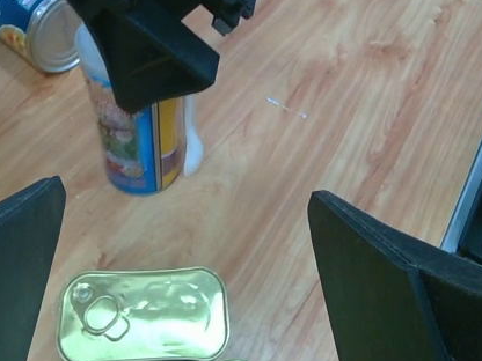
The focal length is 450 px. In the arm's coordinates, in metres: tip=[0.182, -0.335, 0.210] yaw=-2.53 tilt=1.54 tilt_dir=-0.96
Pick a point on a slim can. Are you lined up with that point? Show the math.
Slim can: pixel (153, 317)
Spot straight below the gripper: (184, 325)
Error right in the picture ~ -0.019 m
Error up in the picture ~ 0.005 m
Picture right, in the arm's axes = (cos(yaw), sin(yaw)) = (cos(-2.53), sin(-2.53)) = (-0.819, -0.574)
Picture up, in the arm's axes = (-sin(yaw), cos(yaw)) = (0.574, -0.819)
Move = error right * picture right + error up * picture up = -0.019 * (-0.819, -0.574) + 0.005 * (0.574, -0.819) = (0.018, 0.007) m
New position = tip + move = (0.182, -0.335) + (0.018, 0.007) = (0.200, -0.328) m
Length of the move = sqrt(0.018**2 + 0.007**2) = 0.019 m
Lined up (within 0.02 m)? 0.019 < 0.02, so yes
